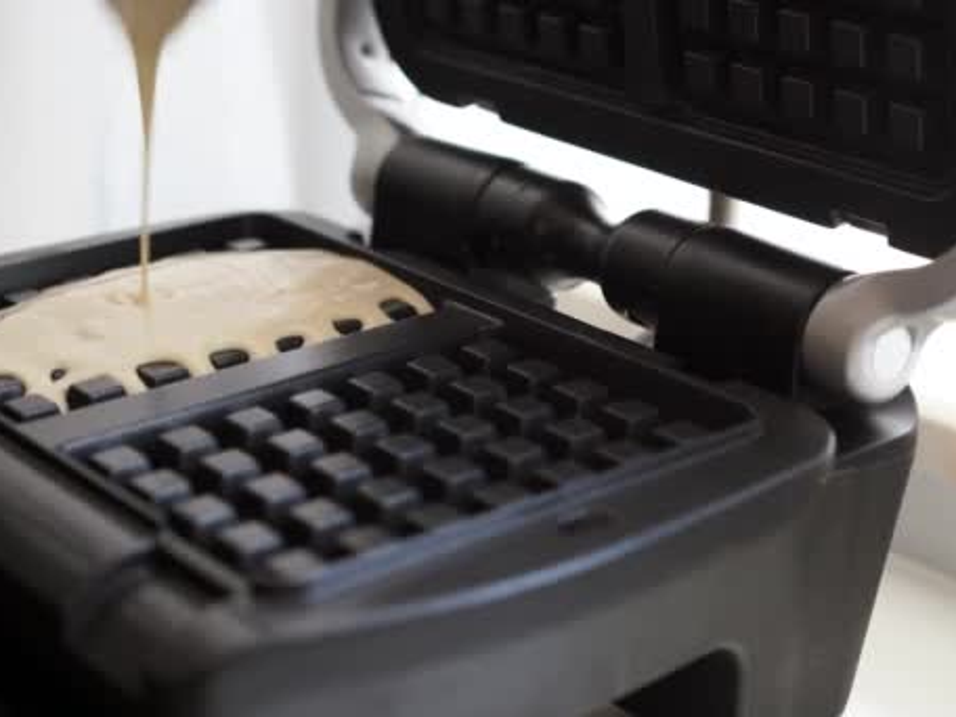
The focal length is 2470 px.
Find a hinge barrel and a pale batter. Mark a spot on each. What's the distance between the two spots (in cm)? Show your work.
Hinge barrel: at (629, 261), depth ≈ 84.8 cm
Pale batter: at (172, 317), depth ≈ 85.6 cm
Gap in the image plane ≈ 15.9 cm
Depth gap = 85.6 - 84.8 = 0.8 cm
Distance = √(gap in the image plane² + depth gap²) = √(15.9² + 0.8²) = 15.9 cm
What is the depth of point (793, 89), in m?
0.814
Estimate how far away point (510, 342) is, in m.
0.855
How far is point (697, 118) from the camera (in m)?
0.854
